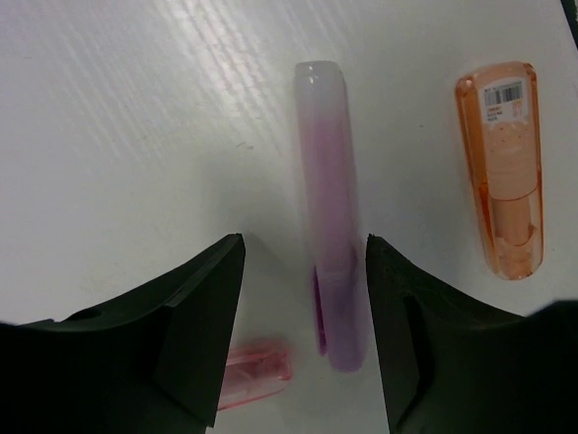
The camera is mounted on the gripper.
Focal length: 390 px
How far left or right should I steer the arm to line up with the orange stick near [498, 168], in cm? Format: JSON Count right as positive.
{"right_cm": 7}
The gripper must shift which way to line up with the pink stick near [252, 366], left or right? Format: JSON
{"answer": "left"}
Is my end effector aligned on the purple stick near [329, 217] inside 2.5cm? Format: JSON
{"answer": true}
